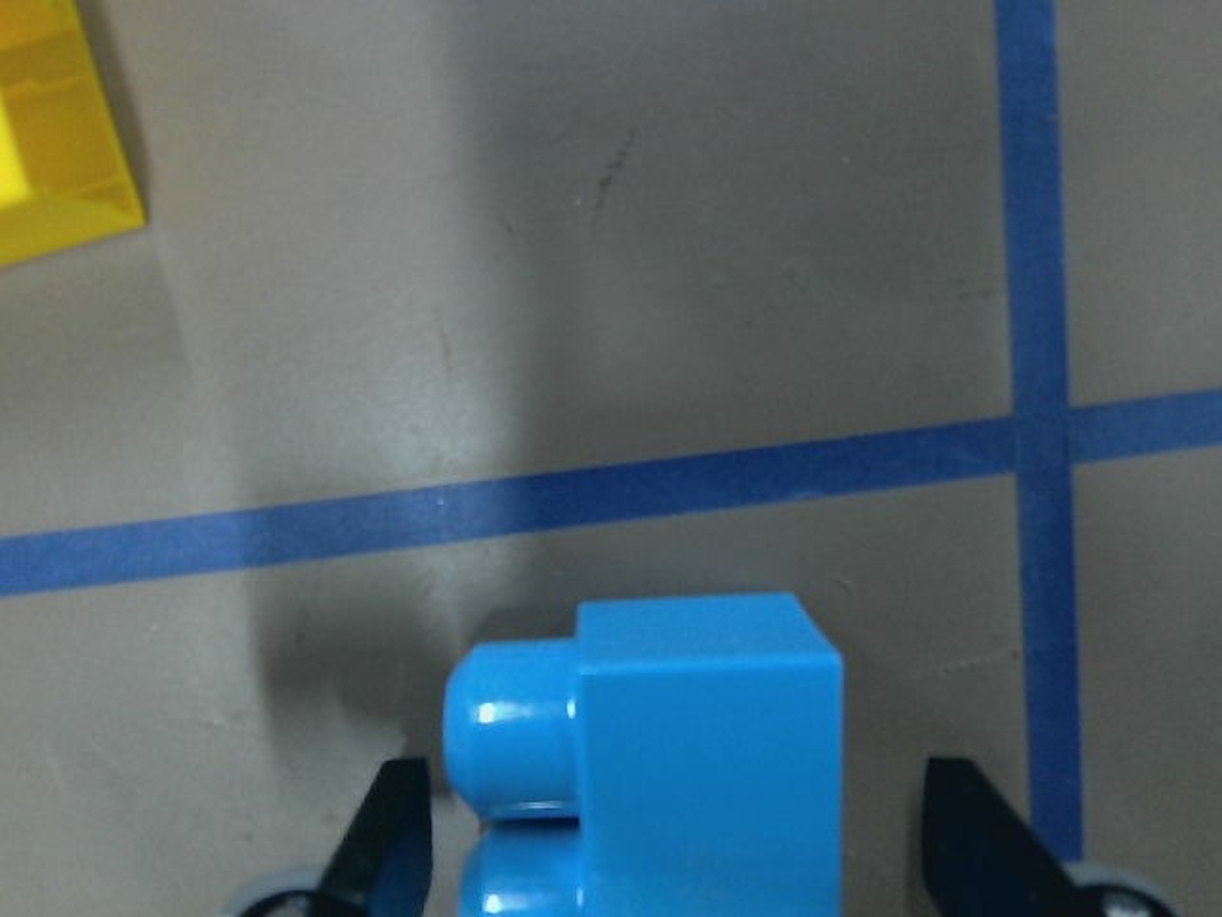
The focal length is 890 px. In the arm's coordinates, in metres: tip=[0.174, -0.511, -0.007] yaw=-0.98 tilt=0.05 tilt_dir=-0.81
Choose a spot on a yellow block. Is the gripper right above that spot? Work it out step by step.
Yellow block: at (65, 180)
Where the gripper would land: (684, 779)
Error right in the image ≈ -0.088 m
Error up in the image ≈ 0.101 m
Image right, in the arm's axes = (cos(yaw), sin(yaw)) = (cos(-0.98), sin(-0.98)) = (0.557, -0.830)
Image up, in the arm's axes = (-sin(yaw), cos(yaw)) = (0.830, 0.557)
Move = error right · image right + error up · image up = -0.088 · (0.557, -0.830) + 0.101 · (0.830, 0.557) = (0.035, 0.129) m
Target = tip + move = (0.174, -0.511) + (0.035, 0.129) = (0.209, -0.382) m
Distance to move = √(0.035² + 0.129²) = 0.134 m
Lined up (within 0.02 m)? 0.134 ≥ 0.02, so no
